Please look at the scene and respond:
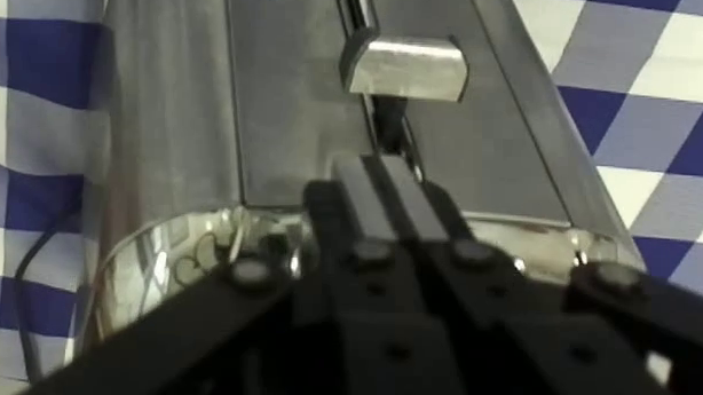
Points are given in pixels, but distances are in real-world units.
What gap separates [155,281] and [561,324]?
0.366 ft

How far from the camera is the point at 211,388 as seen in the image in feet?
0.363

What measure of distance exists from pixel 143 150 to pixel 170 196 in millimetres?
22

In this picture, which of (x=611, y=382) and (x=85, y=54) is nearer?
(x=611, y=382)

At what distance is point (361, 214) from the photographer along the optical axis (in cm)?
14.8

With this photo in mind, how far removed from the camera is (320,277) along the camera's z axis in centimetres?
13.3

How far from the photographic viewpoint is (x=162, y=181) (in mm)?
209

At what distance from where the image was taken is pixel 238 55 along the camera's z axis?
236 mm

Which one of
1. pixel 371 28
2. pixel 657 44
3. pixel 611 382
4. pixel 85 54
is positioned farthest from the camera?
pixel 657 44

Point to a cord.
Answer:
(23,320)

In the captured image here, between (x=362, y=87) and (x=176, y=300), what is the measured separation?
4.92 inches

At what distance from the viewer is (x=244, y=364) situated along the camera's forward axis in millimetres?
119

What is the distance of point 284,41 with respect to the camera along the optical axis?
244 mm

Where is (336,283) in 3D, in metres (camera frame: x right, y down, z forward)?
(-0.003, 0.012, 0.124)

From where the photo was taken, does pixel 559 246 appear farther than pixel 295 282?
Yes

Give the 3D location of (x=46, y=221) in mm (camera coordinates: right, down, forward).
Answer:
(-152, 13, 404)

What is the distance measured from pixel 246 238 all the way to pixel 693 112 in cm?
30.1

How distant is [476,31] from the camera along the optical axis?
10.46 inches
